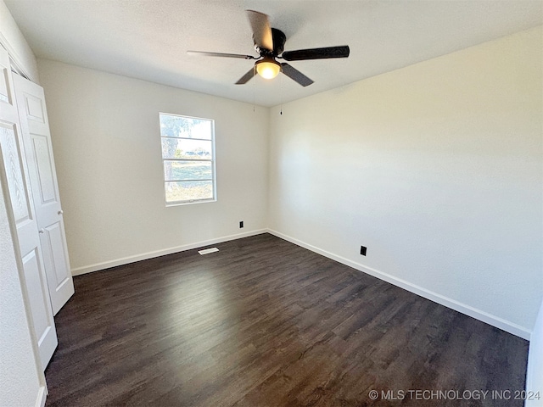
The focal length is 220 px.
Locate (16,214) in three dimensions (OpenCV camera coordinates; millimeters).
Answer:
(-1636, 68, 1404)

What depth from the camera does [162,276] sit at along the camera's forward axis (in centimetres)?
281

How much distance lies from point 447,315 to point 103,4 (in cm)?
396

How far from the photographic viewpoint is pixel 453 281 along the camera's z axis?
2.29 metres

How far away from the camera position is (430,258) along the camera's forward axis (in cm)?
244

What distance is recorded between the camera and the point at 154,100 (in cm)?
308

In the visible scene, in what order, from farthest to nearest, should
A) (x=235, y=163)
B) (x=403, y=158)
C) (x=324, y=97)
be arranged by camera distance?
(x=235, y=163) → (x=324, y=97) → (x=403, y=158)

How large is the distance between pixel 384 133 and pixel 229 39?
2.01 meters

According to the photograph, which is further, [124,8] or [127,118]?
[127,118]

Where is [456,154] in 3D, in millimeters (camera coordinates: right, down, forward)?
(1832, -484, 2172)

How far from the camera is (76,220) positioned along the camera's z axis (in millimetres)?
2738

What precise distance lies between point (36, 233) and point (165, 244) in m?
1.87

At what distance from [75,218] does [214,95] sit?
262 cm

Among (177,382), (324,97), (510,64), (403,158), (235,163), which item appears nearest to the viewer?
(177,382)

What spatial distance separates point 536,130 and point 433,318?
1848 mm

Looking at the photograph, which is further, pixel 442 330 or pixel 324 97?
pixel 324 97

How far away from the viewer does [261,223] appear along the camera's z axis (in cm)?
468

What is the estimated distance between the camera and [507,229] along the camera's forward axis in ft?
6.40

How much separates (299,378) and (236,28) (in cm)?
272

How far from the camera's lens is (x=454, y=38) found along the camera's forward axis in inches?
73.6

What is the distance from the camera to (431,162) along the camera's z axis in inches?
92.2

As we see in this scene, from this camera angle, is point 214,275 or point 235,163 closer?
point 214,275

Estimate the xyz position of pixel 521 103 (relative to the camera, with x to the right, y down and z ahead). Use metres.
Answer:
(2.06, -0.83, 1.81)
